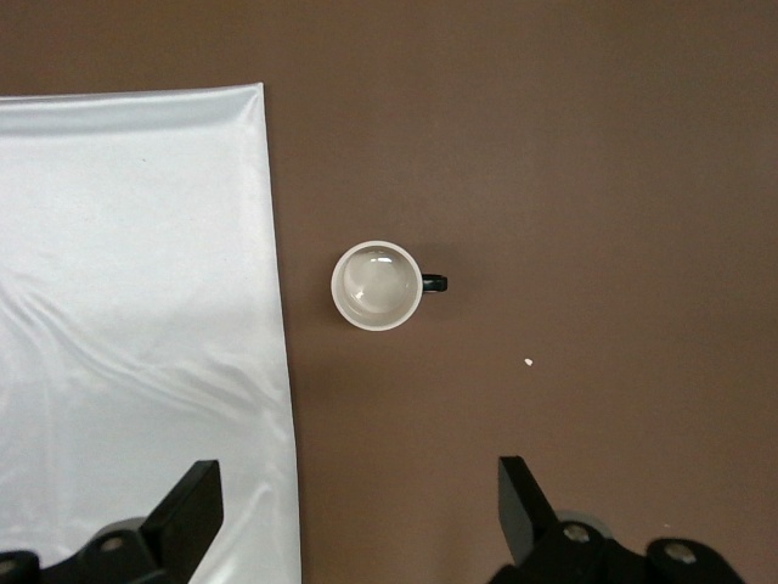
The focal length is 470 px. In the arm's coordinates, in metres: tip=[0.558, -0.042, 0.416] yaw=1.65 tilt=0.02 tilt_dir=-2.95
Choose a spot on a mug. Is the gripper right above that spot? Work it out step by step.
Mug: pixel (379, 282)
Going straight down, the gripper lands at: (380, 309)
Gap right in the image ≈ 0.000 m
Gap up in the image ≈ 0.033 m
Image right, in the arm's axes = (cos(yaw), sin(yaw)) = (cos(1.65), sin(1.65)) = (-0.079, 0.997)
Image up, in the arm's axes = (-sin(yaw), cos(yaw)) = (-0.997, -0.079)
Move = gap right × image right + gap up × image up = 0.000 × (-0.079, 0.997) + 0.033 × (-0.997, -0.079) = (-0.033, -0.003) m
Target = tip + move = (0.558, -0.042) + (-0.033, -0.003) = (0.525, -0.045) m
Distance to move = √((-0.033)² + (-0.003)²) = 0.033 m
Lined up (within 0.02 m)? 0.033 ≥ 0.02, so no
